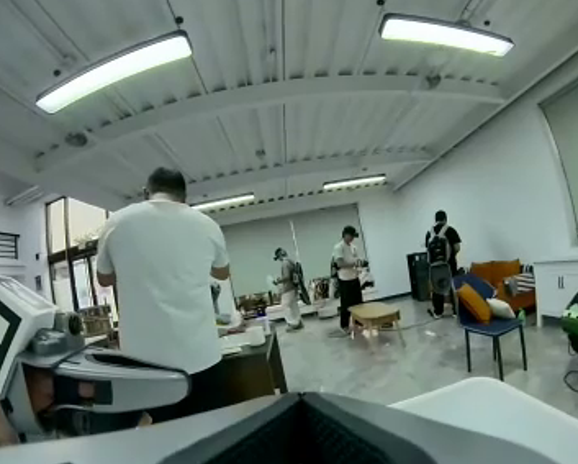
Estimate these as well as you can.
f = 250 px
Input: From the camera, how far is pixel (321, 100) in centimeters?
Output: 260 cm
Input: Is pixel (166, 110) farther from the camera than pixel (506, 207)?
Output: no
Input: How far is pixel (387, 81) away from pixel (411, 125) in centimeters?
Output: 136 cm
